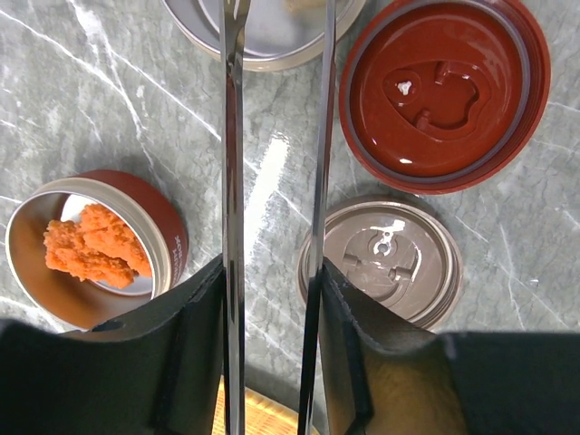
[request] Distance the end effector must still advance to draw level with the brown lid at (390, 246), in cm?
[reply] Estimated 6.9 cm.
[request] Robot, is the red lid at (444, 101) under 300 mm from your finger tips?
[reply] yes
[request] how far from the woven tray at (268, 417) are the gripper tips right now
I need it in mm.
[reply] My estimate: 230 mm.
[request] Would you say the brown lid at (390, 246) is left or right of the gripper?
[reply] Should be right.
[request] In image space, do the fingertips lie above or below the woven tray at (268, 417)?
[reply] The fingertips appear above the woven tray at (268, 417) in the image.
